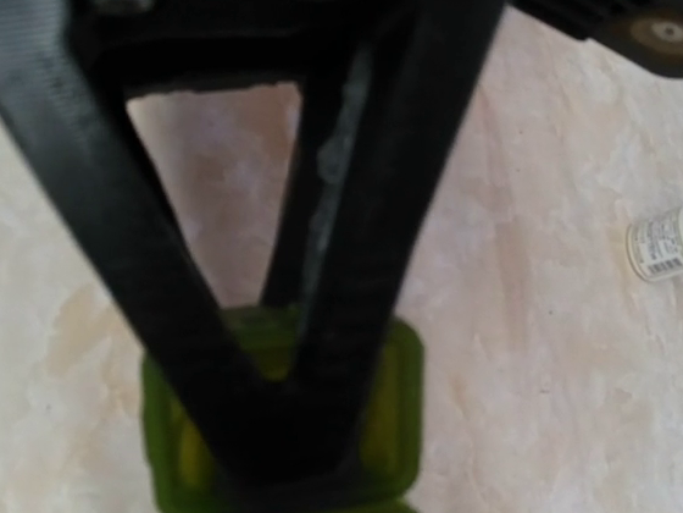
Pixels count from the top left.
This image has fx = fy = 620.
Say the depth of the surface at [89, 440]. [millimeters] Digits only.
=> 175
distance camera the surface at [21, 326]
[millimeters] Digits only.
=> 173
Any idea how far the surface at [21, 326] is from the surface at [554, 439]? [millimeters] Digits only.
=> 217
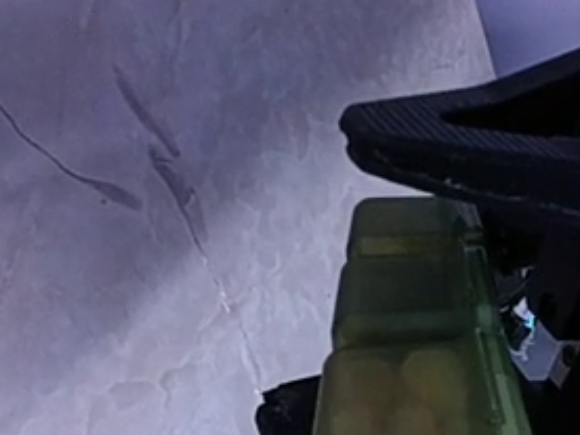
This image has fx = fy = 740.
Say the depth of the surface at [412, 249]. [millimeters] Digits only.
=> 117
distance camera the surface at [263, 270]
[millimeters] Digits only.
=> 298
Any idea how far the surface at [36, 76] is from the surface at [263, 270]? [millimeters] Digits only.
=> 126
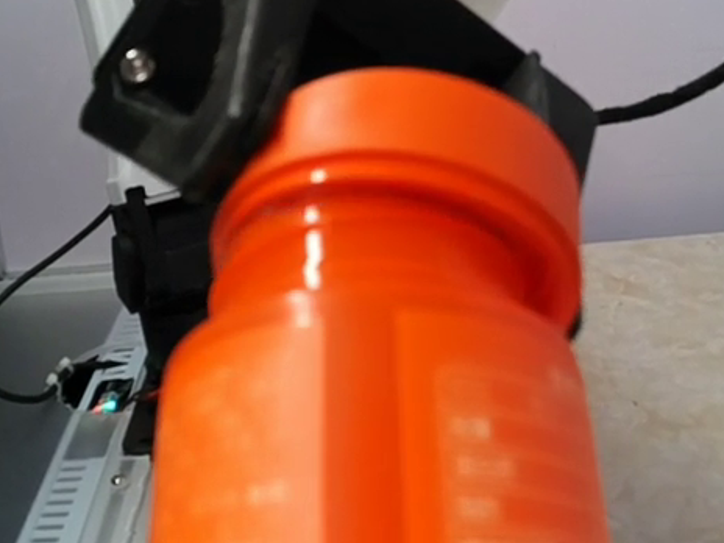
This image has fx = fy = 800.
Say the depth of the surface at [467, 44]. [millimeters] Digits only.
=> 166
distance camera the surface at [496, 5]
[millimeters] Digits only.
=> 182
Any idea how far the surface at [496, 5] is from the surface at [91, 323]? [millimeters] Digits only.
=> 568
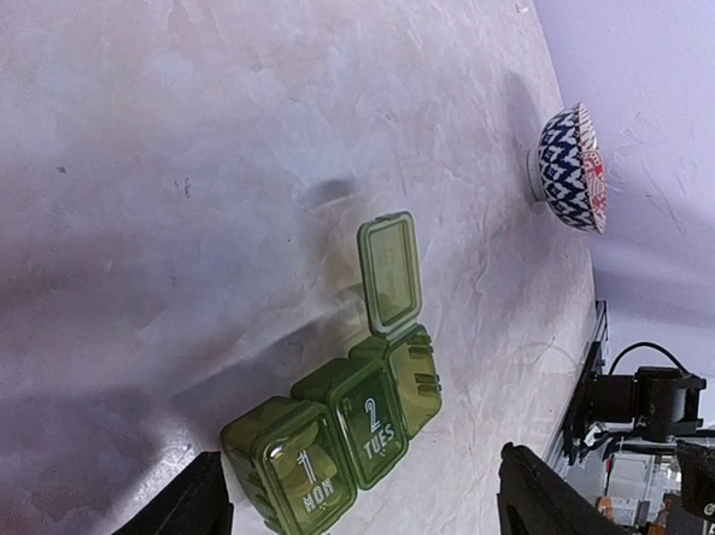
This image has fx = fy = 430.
Say the depth of the surface at [36, 182]. [millimeters] Digits only.
=> 82
distance camera the surface at [40, 516]
[millimeters] Digits only.
=> 73
Any idea how far the surface at [106, 171] is from the surface at [375, 452]? [millimeters] Digits only.
=> 118
